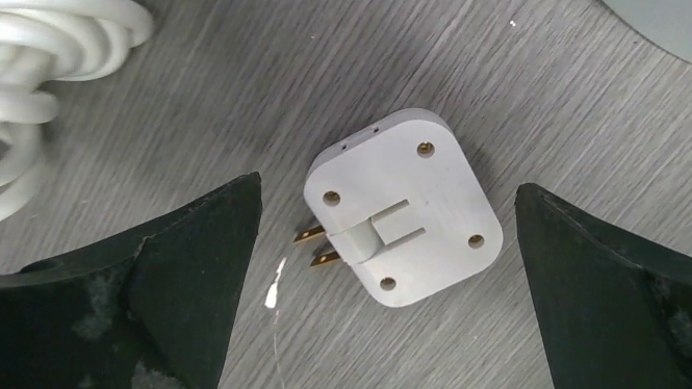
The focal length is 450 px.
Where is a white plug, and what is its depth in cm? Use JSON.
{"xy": [394, 197], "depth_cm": 15.4}
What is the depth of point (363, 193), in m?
0.15
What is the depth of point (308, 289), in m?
0.19
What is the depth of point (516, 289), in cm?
18.8
